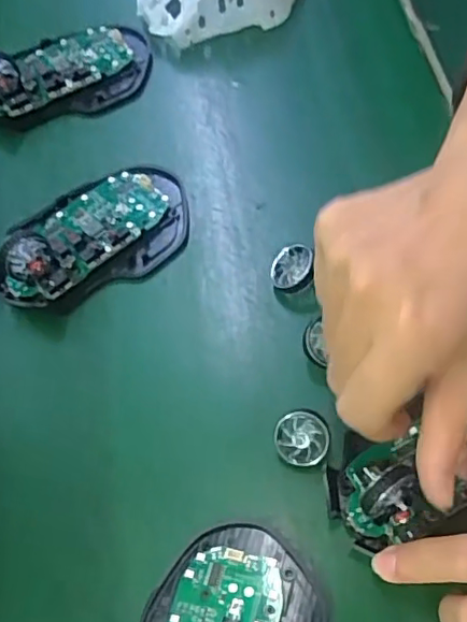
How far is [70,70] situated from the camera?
437 mm

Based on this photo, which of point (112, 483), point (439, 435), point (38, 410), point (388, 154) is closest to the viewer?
point (439, 435)

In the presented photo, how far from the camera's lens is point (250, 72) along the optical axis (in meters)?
0.435

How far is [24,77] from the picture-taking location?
1.408 ft

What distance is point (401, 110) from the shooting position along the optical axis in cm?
41.2

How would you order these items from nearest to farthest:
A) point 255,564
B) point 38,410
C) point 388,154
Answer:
point 255,564 < point 38,410 < point 388,154

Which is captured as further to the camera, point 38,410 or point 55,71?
point 55,71

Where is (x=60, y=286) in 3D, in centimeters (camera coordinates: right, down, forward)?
(-8.9, -0.9, 33.7)

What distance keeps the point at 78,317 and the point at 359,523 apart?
18.5 cm

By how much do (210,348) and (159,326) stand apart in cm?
3.0

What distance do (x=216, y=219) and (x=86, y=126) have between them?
11.6 centimetres

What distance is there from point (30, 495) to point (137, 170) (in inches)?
7.87

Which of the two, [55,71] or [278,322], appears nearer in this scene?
[278,322]

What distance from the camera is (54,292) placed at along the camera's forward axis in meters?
0.337

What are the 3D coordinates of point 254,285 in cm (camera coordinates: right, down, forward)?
(1.2, -1.1, 33.8)

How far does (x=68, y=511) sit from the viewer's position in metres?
0.278

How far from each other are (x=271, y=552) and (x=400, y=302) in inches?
5.12

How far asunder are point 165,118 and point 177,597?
0.980 ft

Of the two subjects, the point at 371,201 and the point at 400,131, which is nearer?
the point at 371,201

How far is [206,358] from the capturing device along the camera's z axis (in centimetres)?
31.8

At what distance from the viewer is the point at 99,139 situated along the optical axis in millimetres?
416

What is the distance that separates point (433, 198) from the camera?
21.1 centimetres

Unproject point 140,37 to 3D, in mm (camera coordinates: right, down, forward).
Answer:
(-59, -176, 464)
